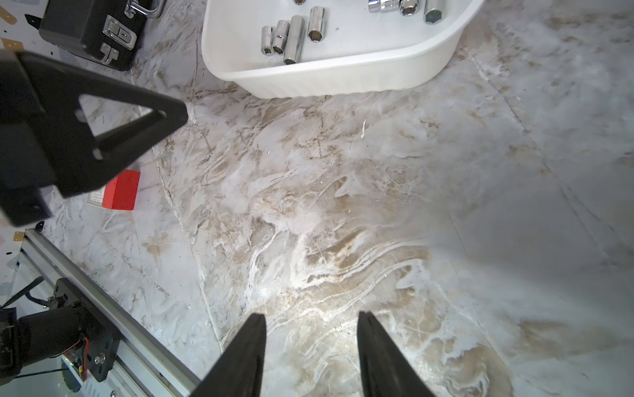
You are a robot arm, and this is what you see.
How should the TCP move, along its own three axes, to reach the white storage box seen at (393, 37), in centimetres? Right: 7.6 centimetres, up: 12.0 centimetres, forward: 19.5 centimetres
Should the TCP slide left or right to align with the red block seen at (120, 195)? Left
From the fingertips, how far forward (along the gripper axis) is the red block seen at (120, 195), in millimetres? 239 millimetres
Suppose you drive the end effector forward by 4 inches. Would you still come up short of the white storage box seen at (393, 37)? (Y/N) Y
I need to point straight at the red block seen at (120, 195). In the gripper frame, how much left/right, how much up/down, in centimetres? Left: 29.6 centimetres, down: 6.0 centimetres
